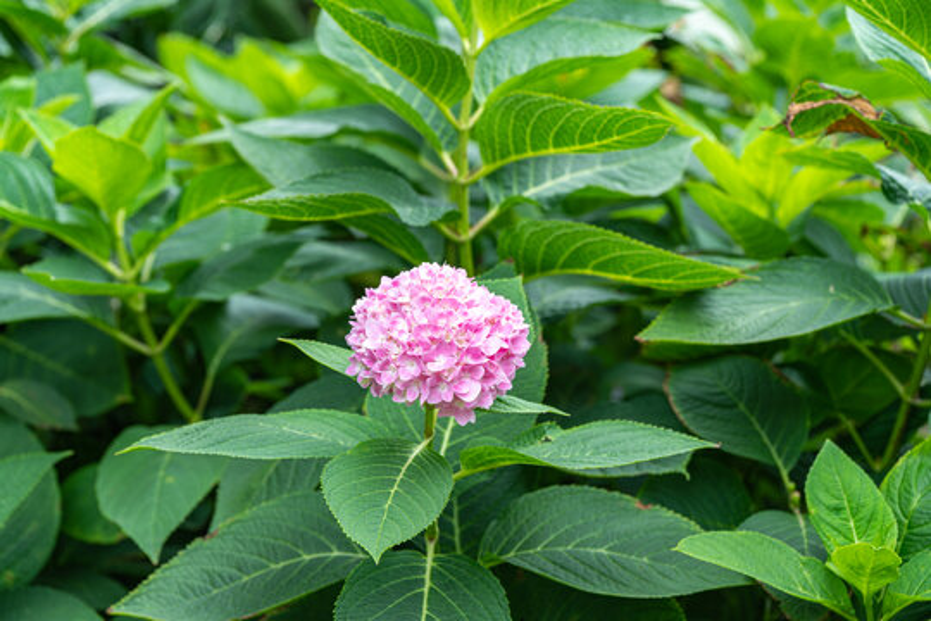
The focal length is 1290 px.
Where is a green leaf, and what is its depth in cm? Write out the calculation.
Location: (600, 545)
Opposite edges: (493, 525), (742, 580)
Size in pixels = √((742 − 493)² + (580 − 525)²) = 255 px
Physical size ≈ 14.5 cm
Distance from the camera = focal length × physical size / size in pixels = 1290 × 14.5 / 255 = 73.4 cm
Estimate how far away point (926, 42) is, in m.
0.781
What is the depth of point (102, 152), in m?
0.881
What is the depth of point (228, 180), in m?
0.933
